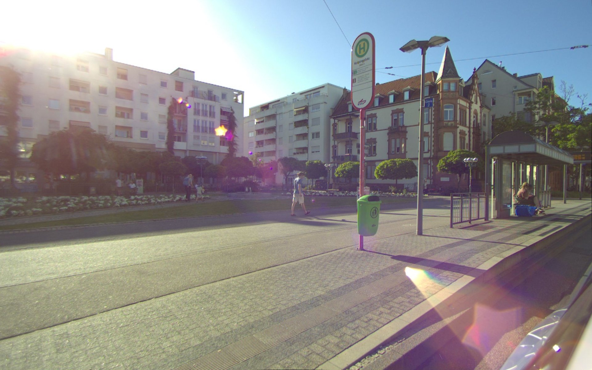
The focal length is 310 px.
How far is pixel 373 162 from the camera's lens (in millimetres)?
51578

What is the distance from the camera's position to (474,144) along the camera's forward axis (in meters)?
47.3

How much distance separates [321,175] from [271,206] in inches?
1489

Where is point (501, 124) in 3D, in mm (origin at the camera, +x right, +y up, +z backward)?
(31213, 8184, -45557)

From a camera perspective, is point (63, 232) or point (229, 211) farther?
point (229, 211)

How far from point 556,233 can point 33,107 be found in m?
52.5

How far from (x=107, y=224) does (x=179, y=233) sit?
10.1 feet

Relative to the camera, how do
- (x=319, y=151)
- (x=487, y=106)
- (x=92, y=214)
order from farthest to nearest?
(x=319, y=151), (x=487, y=106), (x=92, y=214)

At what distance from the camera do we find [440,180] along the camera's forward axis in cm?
4345

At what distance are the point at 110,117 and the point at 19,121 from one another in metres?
10.2

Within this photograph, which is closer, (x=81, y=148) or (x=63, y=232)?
(x=63, y=232)

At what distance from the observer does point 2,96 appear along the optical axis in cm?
3902

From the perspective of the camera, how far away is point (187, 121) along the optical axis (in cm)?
5238

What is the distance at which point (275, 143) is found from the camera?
71946 mm

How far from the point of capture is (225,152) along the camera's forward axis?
58.3 meters

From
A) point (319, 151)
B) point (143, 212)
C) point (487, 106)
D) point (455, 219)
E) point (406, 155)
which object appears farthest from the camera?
point (319, 151)

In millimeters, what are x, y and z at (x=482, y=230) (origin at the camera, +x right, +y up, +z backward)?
(4773, -1174, -7661)

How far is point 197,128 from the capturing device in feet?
192

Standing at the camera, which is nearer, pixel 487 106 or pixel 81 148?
pixel 81 148

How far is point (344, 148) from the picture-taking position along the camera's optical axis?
56381 mm

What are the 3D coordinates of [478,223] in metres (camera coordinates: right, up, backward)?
(5.61, -1.20, -9.18)

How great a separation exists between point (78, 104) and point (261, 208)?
141 feet

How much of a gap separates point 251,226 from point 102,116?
1777 inches
